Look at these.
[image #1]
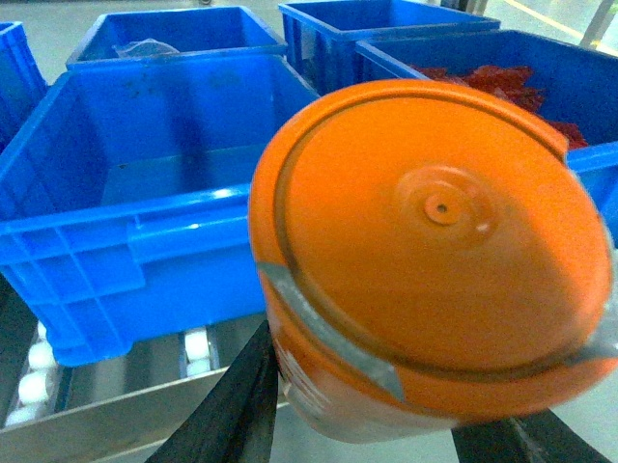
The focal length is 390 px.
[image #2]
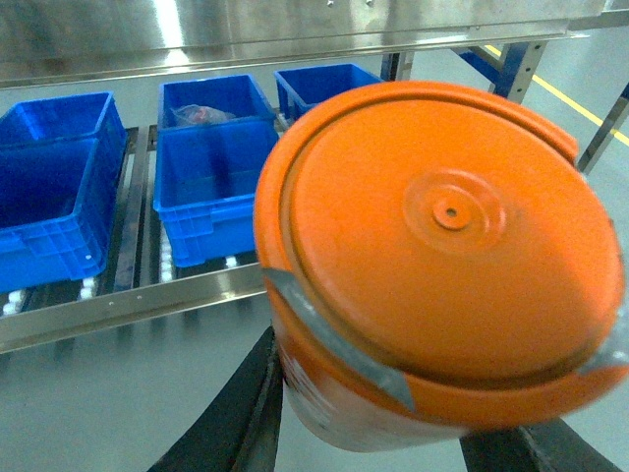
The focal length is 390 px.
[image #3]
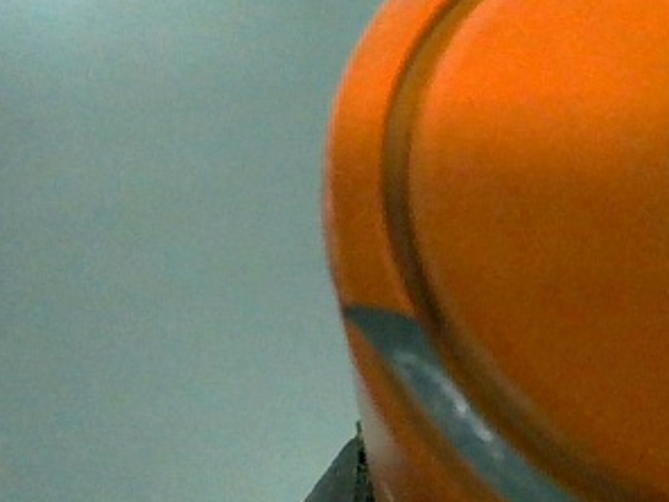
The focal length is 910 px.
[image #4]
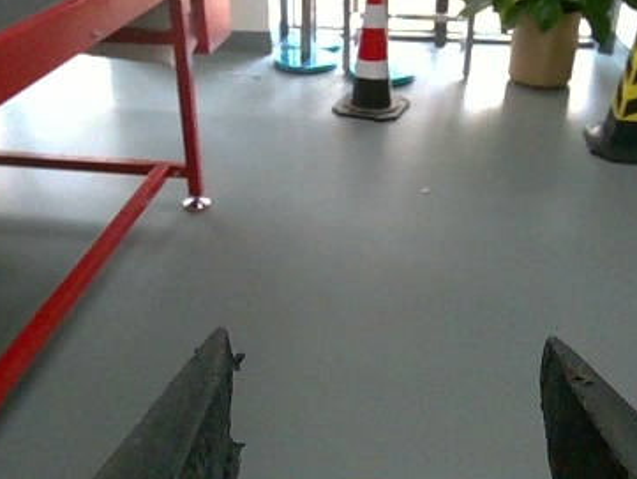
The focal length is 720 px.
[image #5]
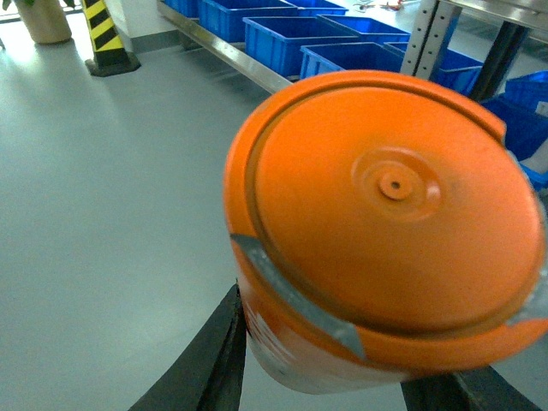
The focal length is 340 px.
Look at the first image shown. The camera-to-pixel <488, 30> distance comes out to 77 cm.
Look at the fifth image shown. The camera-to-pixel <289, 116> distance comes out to 7 cm.
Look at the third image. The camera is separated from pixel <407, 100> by 8 cm.
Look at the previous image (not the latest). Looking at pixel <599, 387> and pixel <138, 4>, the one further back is pixel <138, 4>.
